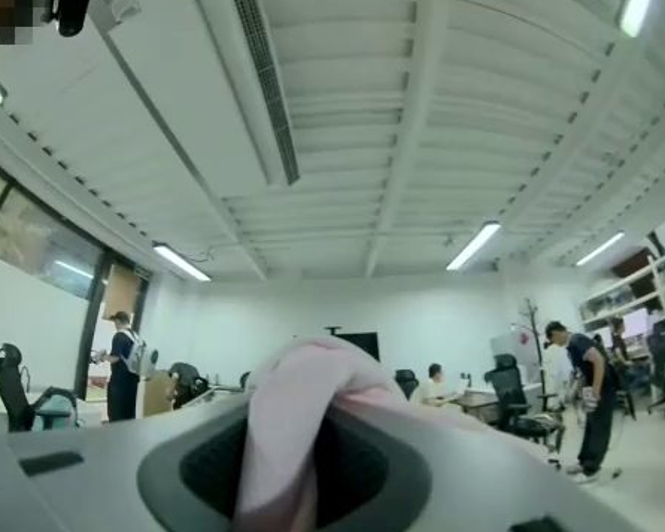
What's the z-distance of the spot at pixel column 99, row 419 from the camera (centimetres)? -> Approx. 120.7cm
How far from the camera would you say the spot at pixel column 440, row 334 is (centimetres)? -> Approx. 368.9cm
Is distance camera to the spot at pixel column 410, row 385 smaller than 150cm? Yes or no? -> No
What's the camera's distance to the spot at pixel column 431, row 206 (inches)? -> Approx. 104.5in
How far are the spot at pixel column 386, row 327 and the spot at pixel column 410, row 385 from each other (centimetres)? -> Approx. 100.2cm
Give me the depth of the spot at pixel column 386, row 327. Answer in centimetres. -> Approx. 374.9cm
